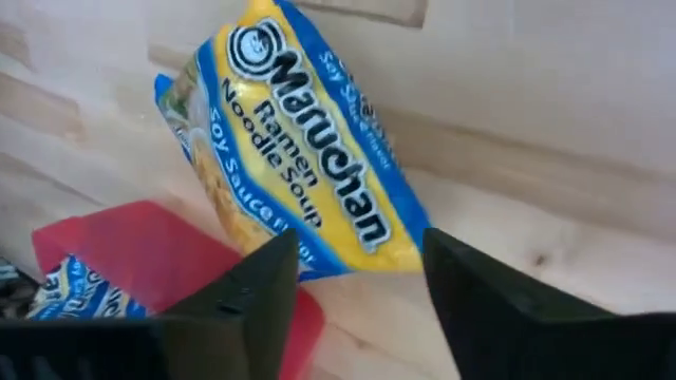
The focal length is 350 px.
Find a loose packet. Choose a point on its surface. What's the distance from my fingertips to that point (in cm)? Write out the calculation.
Where the fingertips would meet: at (368, 248), depth ≈ 10.9 cm
Loose packet: at (301, 148), depth ≈ 13.2 cm
Forward = object depth - fingertip depth = 13.2 - 10.9 = 2.3 cm
Right of the fingertips ≈ -2.4 cm
Down from the fingertips ≈ -3.4 cm
Total distance = √(forward² + right² + down²) = √(2.3² + (-2.4)² + (-3.4)²) = 4.8 cm
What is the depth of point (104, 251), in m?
0.20
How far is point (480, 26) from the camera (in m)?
0.12
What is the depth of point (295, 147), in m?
0.13
